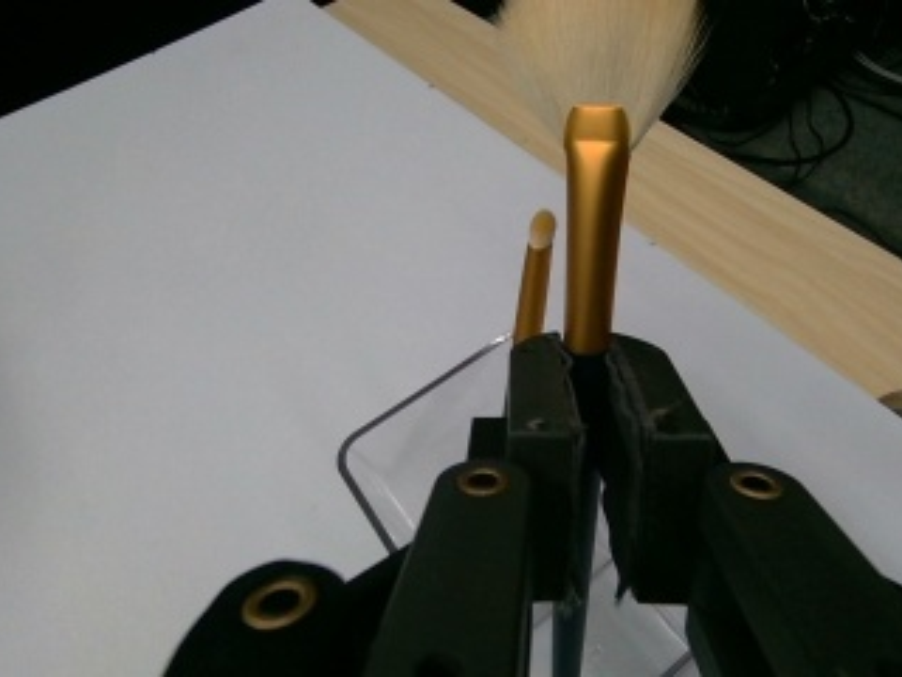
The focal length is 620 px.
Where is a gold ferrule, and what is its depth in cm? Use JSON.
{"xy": [593, 133], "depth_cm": 8.5}
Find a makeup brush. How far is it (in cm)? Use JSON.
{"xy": [601, 55], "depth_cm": 8.5}
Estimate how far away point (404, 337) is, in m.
0.291
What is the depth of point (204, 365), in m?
0.294
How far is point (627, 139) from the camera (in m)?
0.086
